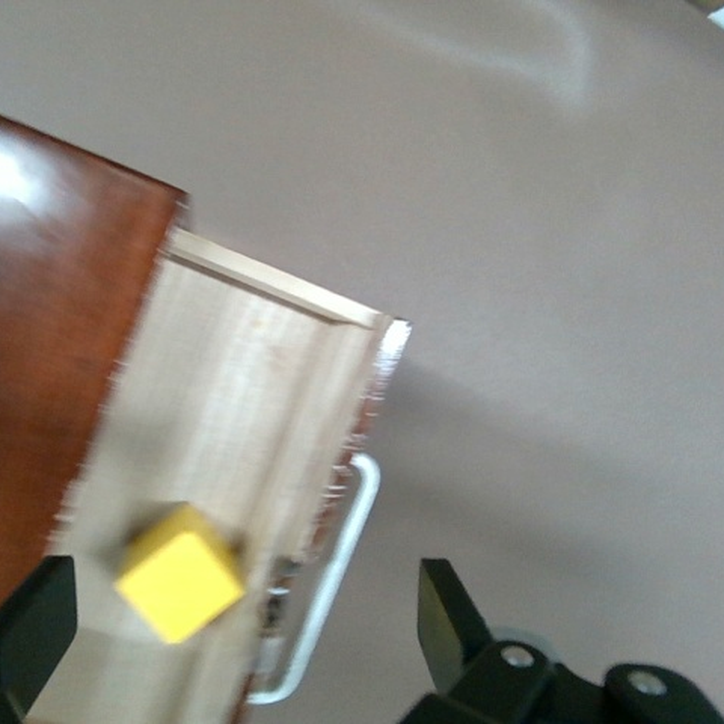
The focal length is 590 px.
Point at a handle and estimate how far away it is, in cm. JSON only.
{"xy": [326, 590], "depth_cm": 35.9}
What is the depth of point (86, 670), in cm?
37.0
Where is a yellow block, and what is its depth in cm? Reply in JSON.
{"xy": [181, 573], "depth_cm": 32.8}
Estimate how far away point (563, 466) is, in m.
0.53
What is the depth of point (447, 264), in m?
0.50
